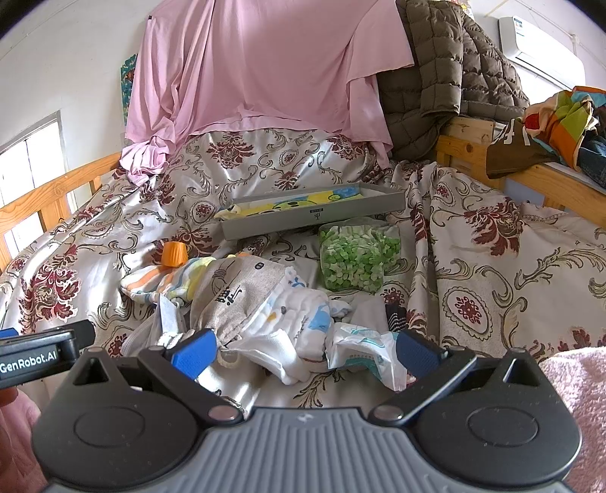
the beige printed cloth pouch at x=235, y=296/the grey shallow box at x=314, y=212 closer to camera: The beige printed cloth pouch
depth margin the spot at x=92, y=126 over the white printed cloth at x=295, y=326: 74.6cm
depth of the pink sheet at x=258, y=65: 96.1cm
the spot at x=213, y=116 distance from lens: 102.4cm
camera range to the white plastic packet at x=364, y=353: 25.6cm
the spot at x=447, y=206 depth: 51.7cm
